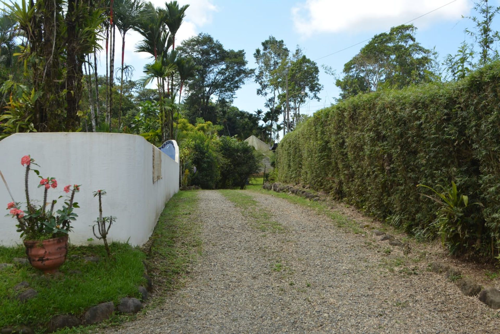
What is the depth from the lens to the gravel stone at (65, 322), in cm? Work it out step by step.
Opposite edges: (47, 329), (80, 320)
True size across the view ≈ 29.8 cm
Size in the image = √((80 − 47)² + (329 − 320)²) = 34 px
Focal length ≈ 350 px
Distance from the camera = focal length × true size ÷ size in the image = 350 × 29.8 ÷ 34 = 306.8 cm
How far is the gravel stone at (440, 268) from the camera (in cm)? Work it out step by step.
Opposite edges: (429, 264), (447, 270)
True size across the view ≈ 23.1 cm
Size in the image = √((447 − 429)² + (270 − 264)²) = 19 px
Distance from the camera = focal length × true size ÷ size in the image = 350 × 23.1 ÷ 19 = 425.5 cm
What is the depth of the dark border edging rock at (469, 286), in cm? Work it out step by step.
Opposite edges: (457, 280), (478, 293)
True size across the view ≈ 26.3 cm
Size in the image = √((478 − 457)² + (293 − 280)²) = 25 px
Distance from the camera = focal length × true size ÷ size in the image = 350 × 26.3 ÷ 25 = 368.2 cm
